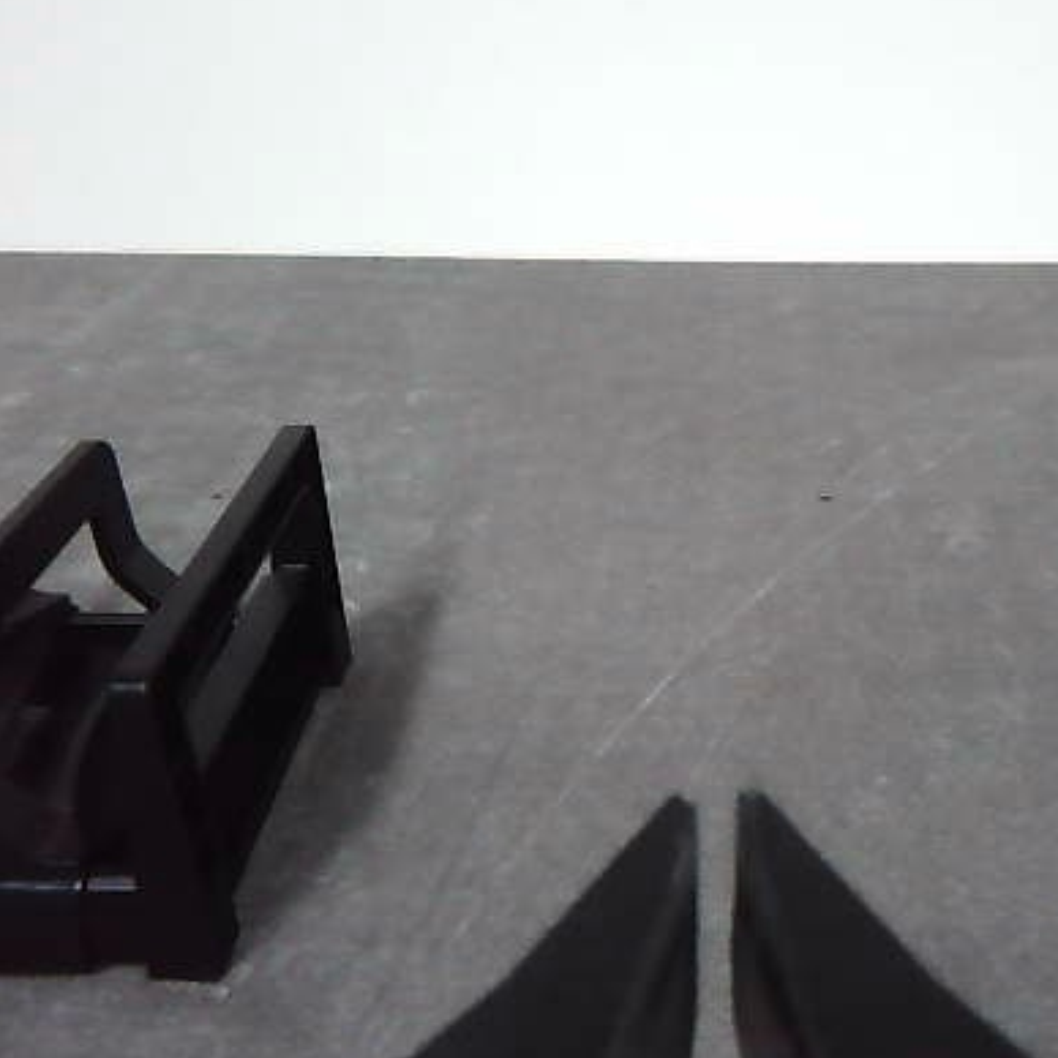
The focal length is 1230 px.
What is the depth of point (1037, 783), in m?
0.330
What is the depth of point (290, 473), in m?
0.320
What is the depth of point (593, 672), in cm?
37.0
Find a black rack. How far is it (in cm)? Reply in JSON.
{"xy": [50, 778], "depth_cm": 29.4}
